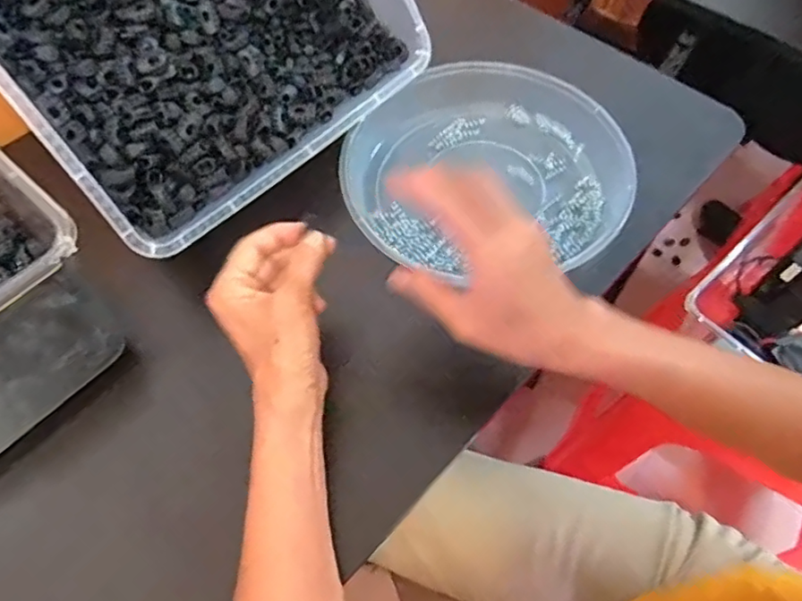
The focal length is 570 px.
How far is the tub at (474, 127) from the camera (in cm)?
49.7
